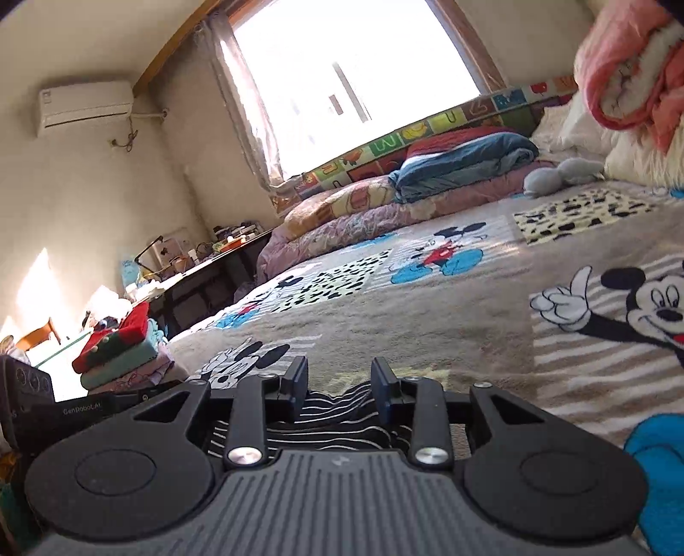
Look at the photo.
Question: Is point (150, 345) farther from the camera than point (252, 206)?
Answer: no

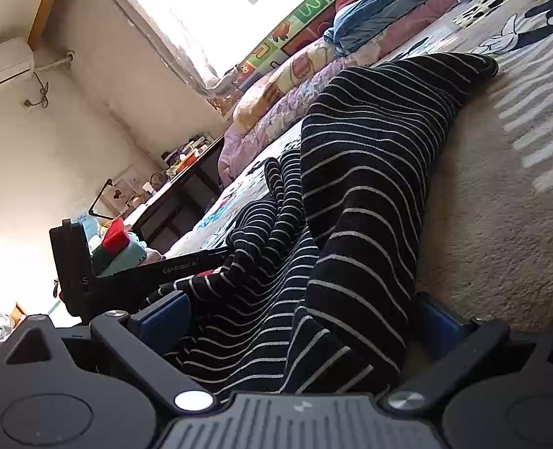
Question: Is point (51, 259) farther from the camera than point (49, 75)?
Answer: no

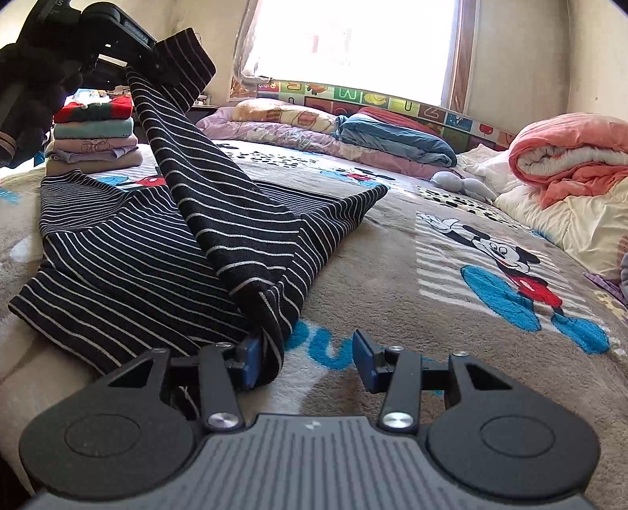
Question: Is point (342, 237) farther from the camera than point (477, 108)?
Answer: no

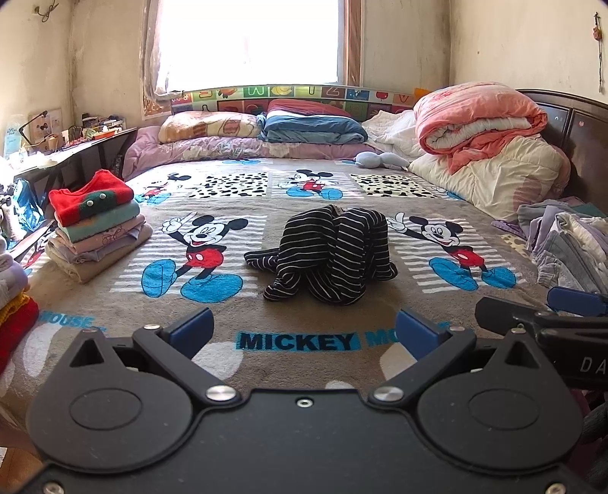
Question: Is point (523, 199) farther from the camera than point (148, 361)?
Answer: yes

